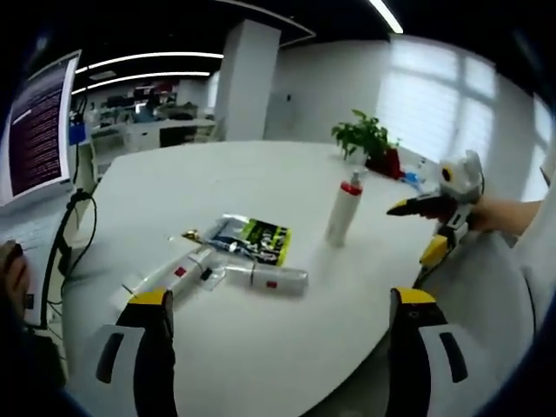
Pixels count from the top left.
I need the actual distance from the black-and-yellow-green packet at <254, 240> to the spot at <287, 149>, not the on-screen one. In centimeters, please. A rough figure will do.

90 cm

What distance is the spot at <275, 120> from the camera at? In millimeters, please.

3638 mm

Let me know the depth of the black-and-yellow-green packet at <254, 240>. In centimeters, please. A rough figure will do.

35 cm

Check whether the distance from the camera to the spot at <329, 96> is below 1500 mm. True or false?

false

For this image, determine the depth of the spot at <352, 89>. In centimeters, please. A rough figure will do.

227 cm

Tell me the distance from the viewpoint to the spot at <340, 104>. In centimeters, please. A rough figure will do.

251 cm

